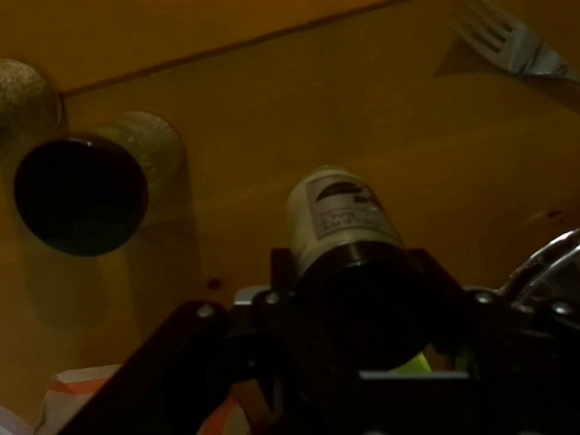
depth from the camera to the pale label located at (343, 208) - 16.5 centimetres
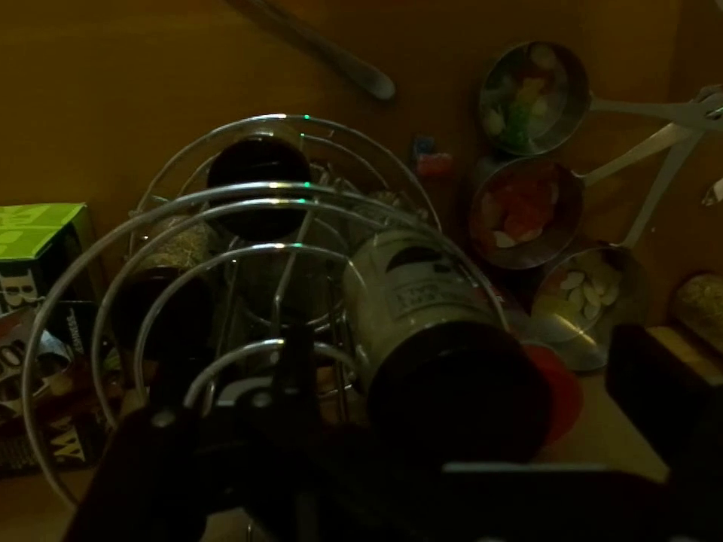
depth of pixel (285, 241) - 24.0 centimetres
